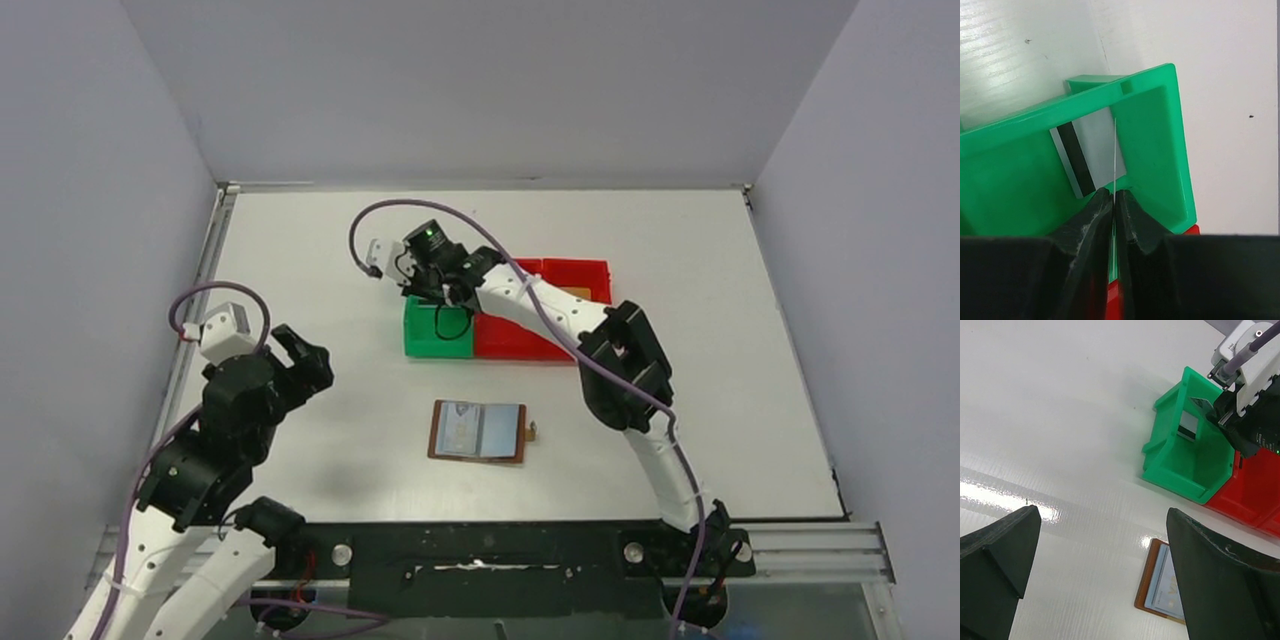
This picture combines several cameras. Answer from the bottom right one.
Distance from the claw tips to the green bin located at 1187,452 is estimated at 36 cm.
